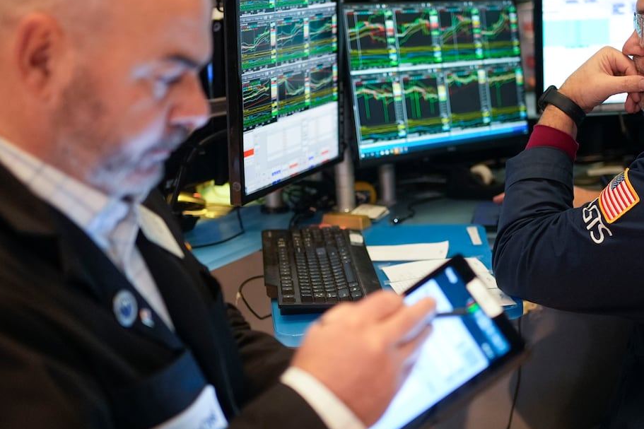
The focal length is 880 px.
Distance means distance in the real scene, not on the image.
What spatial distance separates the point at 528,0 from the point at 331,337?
75.7 inches

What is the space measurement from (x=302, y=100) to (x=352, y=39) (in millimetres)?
261

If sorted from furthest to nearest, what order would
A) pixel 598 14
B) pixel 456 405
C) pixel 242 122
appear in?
pixel 598 14, pixel 242 122, pixel 456 405

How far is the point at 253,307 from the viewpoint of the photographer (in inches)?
76.7

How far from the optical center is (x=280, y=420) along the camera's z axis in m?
0.79

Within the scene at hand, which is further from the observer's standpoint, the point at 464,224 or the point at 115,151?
the point at 464,224

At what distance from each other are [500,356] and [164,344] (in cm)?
36

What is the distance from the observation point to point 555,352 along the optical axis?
2063 mm

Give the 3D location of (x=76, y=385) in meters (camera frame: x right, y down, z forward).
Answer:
(-0.20, 0.14, 0.74)

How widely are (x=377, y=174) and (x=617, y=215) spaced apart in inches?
42.7

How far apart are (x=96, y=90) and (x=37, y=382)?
0.24 m

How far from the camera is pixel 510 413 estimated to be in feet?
6.79

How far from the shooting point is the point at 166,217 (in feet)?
3.58

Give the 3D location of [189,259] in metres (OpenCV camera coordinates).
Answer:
(-0.16, 0.05, 1.07)

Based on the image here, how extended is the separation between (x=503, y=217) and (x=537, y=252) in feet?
0.44

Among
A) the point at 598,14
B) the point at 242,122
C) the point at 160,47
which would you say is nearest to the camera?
the point at 160,47

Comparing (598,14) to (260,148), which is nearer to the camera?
(260,148)

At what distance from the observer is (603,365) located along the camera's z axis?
6.78 feet

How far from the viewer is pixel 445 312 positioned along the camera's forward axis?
1.02 m

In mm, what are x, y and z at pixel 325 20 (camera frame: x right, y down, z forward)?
(10, -457, 2089)

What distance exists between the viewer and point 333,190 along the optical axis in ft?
7.85

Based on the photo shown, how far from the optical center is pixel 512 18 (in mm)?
2457

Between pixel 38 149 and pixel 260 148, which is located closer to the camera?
pixel 38 149
